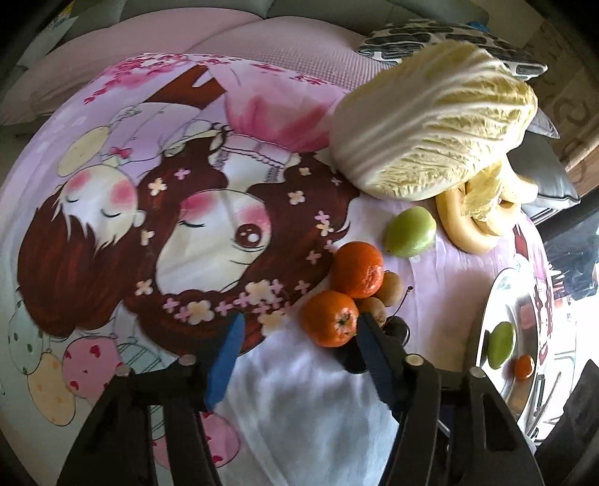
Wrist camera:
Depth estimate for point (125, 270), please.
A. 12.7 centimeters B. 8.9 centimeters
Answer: A.
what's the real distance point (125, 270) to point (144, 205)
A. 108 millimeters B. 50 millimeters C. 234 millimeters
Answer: B.
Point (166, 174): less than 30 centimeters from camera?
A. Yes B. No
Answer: A.
